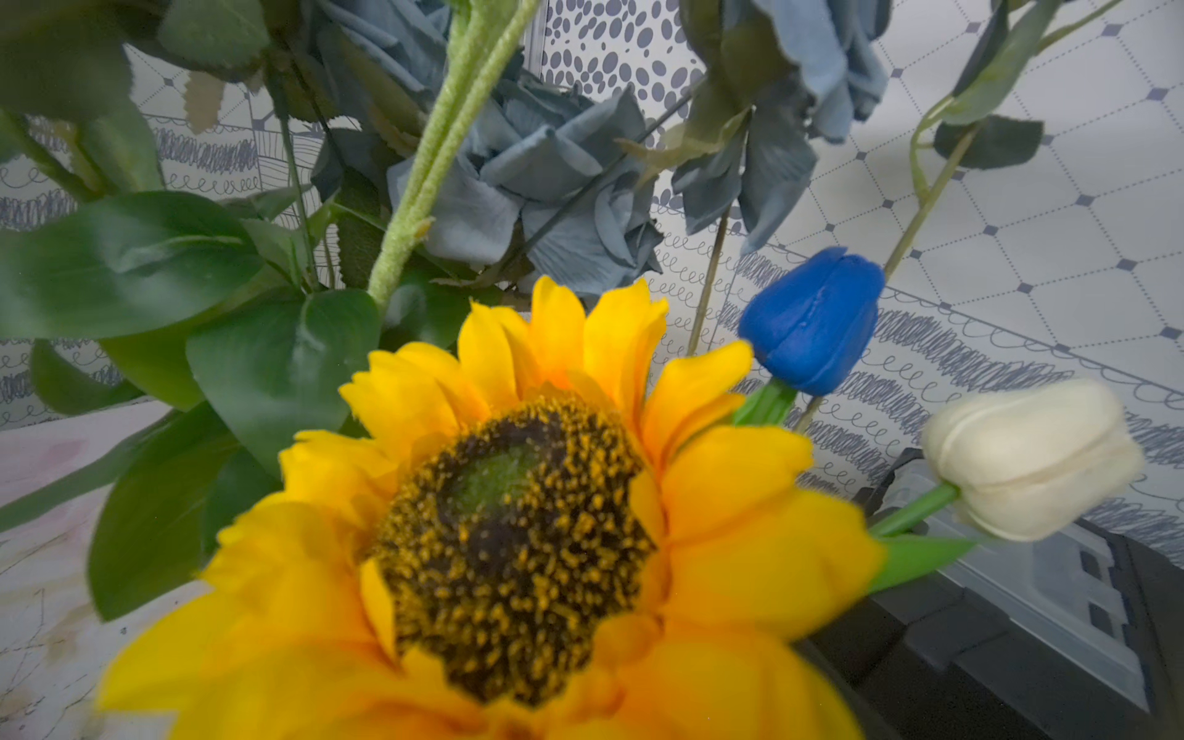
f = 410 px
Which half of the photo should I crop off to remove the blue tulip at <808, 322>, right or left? right
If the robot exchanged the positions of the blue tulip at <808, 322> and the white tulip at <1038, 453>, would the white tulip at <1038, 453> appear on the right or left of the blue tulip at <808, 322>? left
